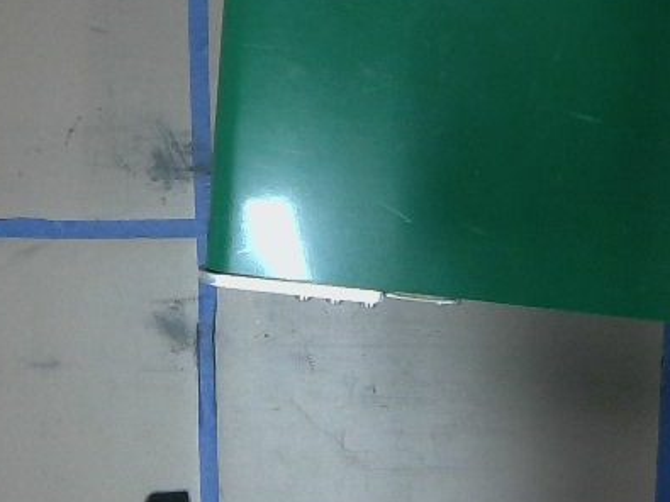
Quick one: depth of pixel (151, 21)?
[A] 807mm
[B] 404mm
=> B
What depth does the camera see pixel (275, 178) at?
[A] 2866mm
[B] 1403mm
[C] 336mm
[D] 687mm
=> C
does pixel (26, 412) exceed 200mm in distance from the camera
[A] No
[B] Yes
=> B
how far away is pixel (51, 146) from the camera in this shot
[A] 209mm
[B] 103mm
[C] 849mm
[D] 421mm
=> D
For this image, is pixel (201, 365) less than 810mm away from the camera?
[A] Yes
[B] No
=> A
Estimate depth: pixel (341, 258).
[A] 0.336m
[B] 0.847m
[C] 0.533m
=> A
